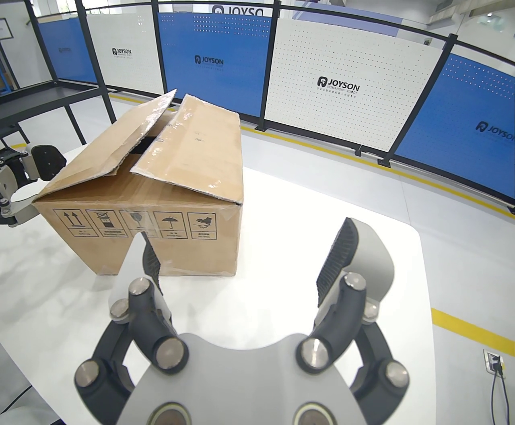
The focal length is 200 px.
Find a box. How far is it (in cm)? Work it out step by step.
Location: (185, 208)
Opposite edges: (49, 183), (242, 183)
Size in pixels = 242 - 49 = 193 px
Actual size ≈ 22.1 cm
Distance = focal length * actual size / size in pixels = 200 * 22.1 / 193 = 22.9 cm
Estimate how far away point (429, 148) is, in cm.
188.3
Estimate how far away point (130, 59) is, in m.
2.559
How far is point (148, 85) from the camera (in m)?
2.731
